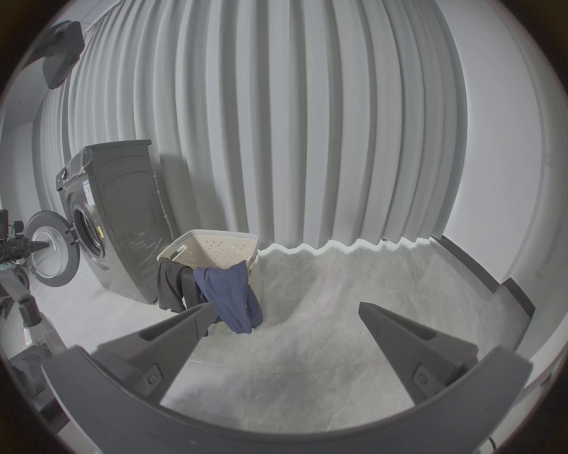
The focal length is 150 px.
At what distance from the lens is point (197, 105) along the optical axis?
696 millimetres

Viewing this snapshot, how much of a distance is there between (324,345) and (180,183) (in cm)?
124.0

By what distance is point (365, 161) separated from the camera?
2.645 feet

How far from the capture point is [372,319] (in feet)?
0.27

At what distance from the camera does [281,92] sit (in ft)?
2.21

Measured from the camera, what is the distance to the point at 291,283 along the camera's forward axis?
84.7 cm

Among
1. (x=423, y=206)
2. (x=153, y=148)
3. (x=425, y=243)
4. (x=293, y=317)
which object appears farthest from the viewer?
(x=425, y=243)

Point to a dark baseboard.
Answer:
[479,271]

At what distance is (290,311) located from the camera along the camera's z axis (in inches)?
26.62

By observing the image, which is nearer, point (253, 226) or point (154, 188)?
point (154, 188)

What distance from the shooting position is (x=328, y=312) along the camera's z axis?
0.66 meters

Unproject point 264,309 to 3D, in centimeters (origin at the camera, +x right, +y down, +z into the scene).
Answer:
(-9.6, 40.3, 69.0)

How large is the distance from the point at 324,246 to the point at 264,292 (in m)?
0.57

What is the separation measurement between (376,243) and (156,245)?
149.4 centimetres

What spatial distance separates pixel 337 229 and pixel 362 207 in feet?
0.80

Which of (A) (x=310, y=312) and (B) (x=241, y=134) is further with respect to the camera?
(B) (x=241, y=134)

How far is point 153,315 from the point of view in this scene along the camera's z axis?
0.59 m

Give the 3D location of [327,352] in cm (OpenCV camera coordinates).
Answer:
(16.8, 49.7, 48.8)
